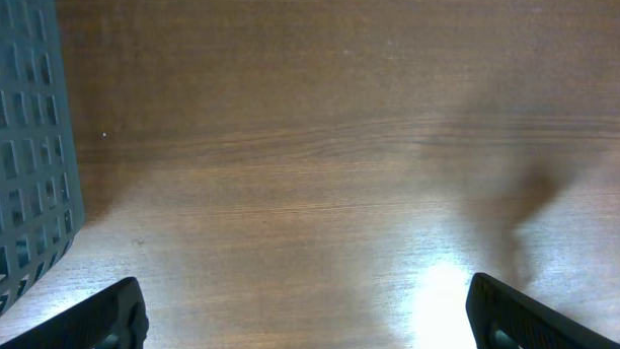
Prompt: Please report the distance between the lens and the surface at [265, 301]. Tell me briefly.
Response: 40.9 cm.

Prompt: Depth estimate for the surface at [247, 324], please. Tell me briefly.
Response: 41.2 cm or so.

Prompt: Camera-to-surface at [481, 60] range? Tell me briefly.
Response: The surface at [481, 60] sits about 38.4 cm away.

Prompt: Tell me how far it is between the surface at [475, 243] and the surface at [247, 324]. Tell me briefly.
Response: Close to 30.9 cm.

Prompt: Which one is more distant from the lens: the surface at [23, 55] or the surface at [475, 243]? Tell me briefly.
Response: That would be the surface at [475, 243].

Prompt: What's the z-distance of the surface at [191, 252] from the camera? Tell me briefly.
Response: The camera is 39.0 cm from the surface at [191, 252].

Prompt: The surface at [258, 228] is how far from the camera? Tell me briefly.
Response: Depth: 39.3 cm.

